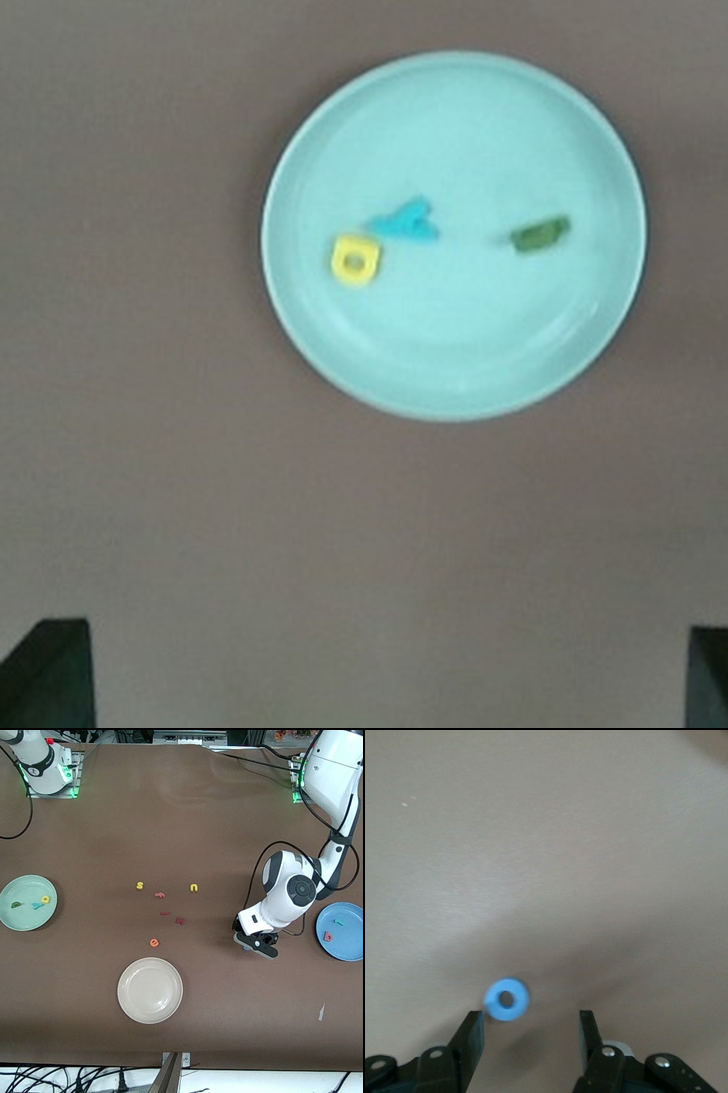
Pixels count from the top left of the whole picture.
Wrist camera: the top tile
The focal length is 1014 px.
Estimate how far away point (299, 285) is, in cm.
53.8
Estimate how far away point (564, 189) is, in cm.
53.5
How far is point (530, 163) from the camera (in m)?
0.53
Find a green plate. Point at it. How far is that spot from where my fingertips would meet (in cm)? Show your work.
Where the fingertips would meet: pixel (399, 649), depth ≈ 16.4 cm
Green plate: pixel (562, 333), depth ≈ 55.9 cm
Forward = object depth - fingertip depth = 55.9 - 16.4 = 39.5 cm
Right of the fingertips ≈ 6.4 cm
Down from the fingertips ≈ -3.1 cm
Distance = √(forward² + right² + down²) = √(39.5² + 6.4² + (-3.1)²) = 40.1 cm
